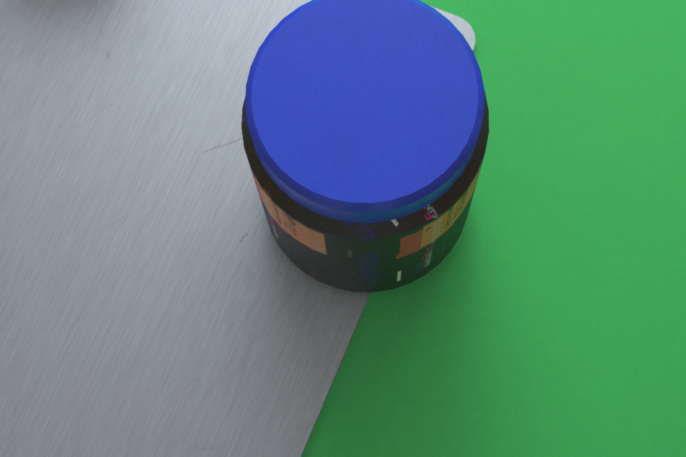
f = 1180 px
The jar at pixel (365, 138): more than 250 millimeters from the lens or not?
yes
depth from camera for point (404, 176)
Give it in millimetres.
around 327 millimeters
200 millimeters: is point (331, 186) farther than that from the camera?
yes
